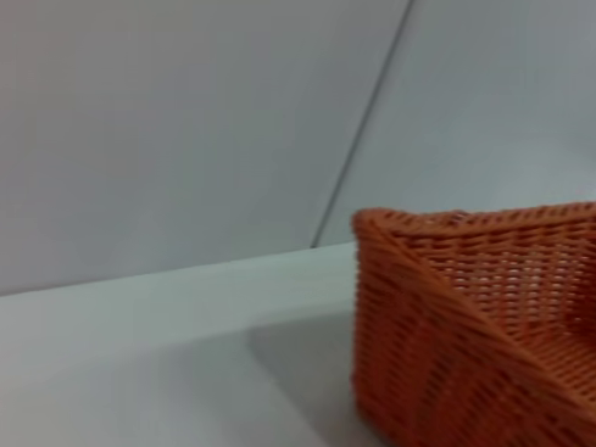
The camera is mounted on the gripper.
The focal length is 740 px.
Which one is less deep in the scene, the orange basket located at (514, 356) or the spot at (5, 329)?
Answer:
The orange basket located at (514, 356)
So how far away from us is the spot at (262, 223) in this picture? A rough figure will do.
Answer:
19 inches
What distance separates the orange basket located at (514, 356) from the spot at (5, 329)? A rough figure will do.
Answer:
9 inches
